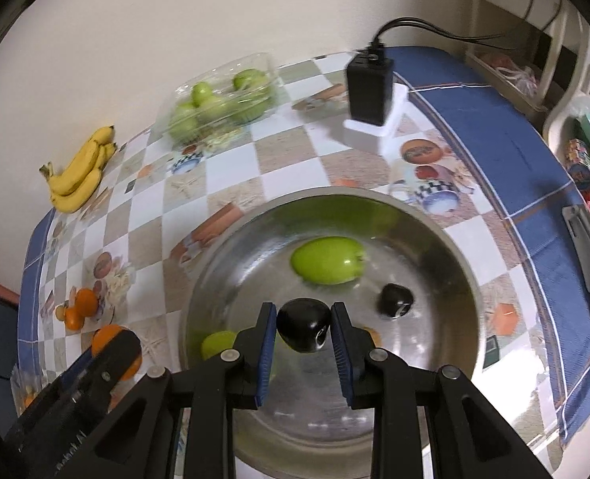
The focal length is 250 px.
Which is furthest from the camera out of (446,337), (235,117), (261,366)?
(235,117)

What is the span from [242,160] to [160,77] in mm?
277

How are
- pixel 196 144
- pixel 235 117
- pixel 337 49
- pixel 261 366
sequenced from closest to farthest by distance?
pixel 261 366, pixel 235 117, pixel 196 144, pixel 337 49

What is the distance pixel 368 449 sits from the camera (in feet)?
0.417

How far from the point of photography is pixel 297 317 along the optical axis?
11.2cm

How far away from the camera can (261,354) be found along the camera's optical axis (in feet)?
0.258

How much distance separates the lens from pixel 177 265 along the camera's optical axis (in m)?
0.238

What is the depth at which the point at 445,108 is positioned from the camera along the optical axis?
252 millimetres

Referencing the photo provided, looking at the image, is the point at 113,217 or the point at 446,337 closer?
the point at 446,337

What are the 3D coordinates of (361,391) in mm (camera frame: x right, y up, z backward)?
(21, -48, -64)

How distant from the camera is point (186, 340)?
6.76 inches

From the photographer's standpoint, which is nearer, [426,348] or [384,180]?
[426,348]

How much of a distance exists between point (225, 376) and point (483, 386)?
0.664ft

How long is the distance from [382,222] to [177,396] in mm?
182

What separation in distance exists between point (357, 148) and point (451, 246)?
5.87 inches

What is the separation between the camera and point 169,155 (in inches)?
12.75

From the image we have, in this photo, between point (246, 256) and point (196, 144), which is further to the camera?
point (196, 144)

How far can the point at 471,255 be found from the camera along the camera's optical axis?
17.6cm

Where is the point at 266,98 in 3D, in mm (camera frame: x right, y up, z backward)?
(-38, 183, -276)

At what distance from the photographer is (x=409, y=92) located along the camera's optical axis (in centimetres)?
27.6

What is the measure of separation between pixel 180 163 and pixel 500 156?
0.423m

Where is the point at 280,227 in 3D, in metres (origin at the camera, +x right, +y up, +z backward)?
(-0.012, 0.010, -0.210)
